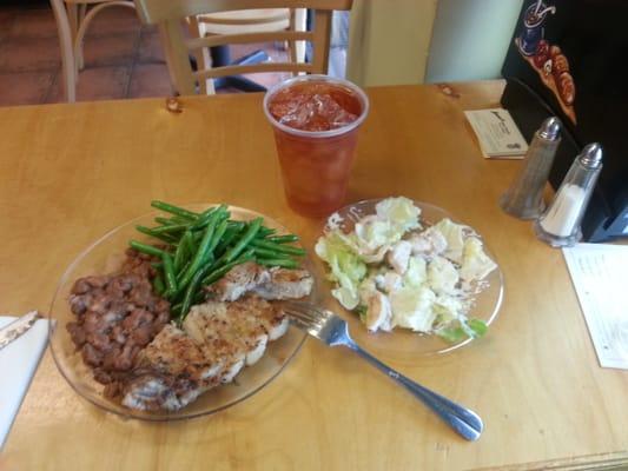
the metal fork vs the chopped lettuce at pixel column 407, row 271 bigger: metal fork
camera range to the chopped lettuce at pixel column 407, row 271 (centimetres): 66
longest side of the plastic cup (centimetres): 13
the green bean at pixel column 199, row 253 / the metal fork at pixel column 342, row 337 distance (centimetres): 15
the salt shaker at pixel column 570, row 200 longest visible dimension (centimetres): 10
sensor-to-green bean at pixel column 199, row 253 distance (centimetres): 66
